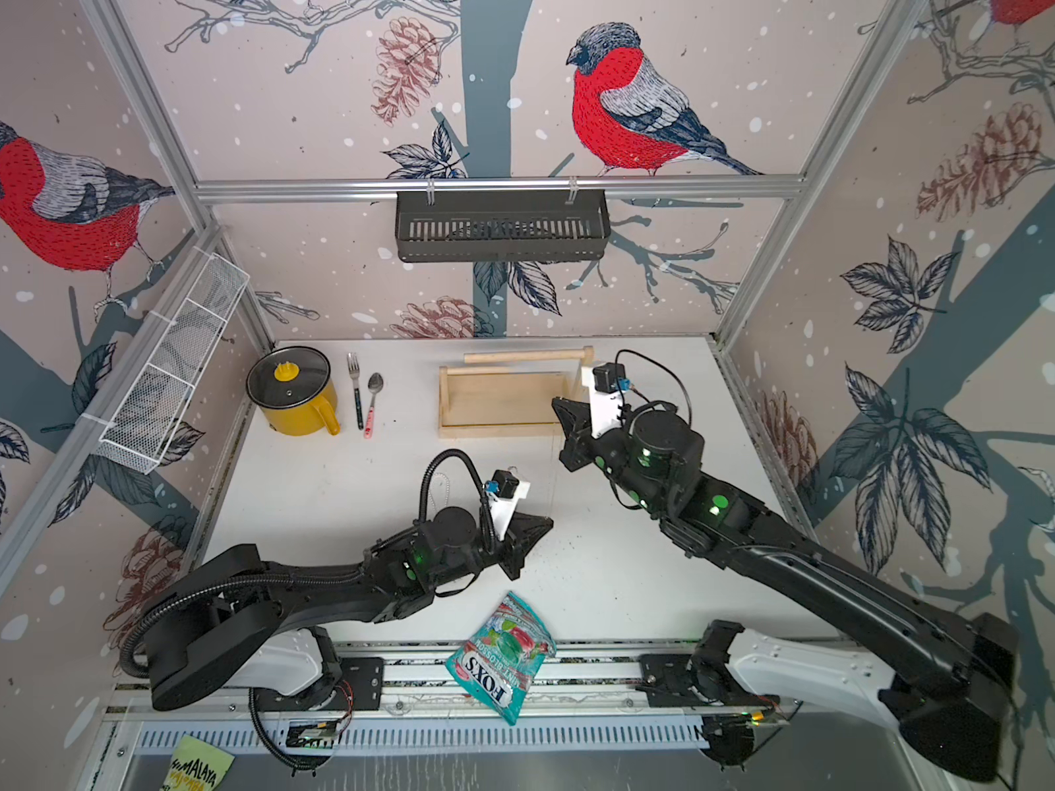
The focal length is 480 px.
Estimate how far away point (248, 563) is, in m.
0.468
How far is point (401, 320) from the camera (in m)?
1.237
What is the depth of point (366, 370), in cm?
118.1
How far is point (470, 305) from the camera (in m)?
1.205
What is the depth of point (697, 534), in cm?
50.6
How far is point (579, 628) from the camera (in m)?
0.800
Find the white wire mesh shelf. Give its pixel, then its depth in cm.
(138, 437), 73.3 cm
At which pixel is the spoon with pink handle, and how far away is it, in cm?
(376, 381), 113.0 cm
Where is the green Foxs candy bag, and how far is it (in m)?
(515, 630), 0.761 m
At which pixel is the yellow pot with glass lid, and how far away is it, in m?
(296, 389), 0.976 m
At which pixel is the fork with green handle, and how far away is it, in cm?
(352, 358), 117.8 cm
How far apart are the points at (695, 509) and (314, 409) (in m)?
0.716
